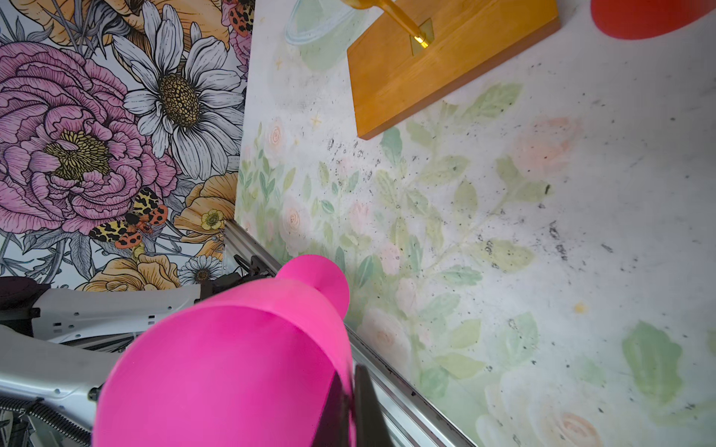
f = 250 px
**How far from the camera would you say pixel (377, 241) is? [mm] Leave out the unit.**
346

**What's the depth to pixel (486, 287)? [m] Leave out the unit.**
0.250

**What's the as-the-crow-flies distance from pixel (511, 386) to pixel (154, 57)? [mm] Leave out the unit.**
816

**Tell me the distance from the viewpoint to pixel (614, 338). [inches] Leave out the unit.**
7.4

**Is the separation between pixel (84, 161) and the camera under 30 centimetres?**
nope

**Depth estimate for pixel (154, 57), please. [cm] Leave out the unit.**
53.9

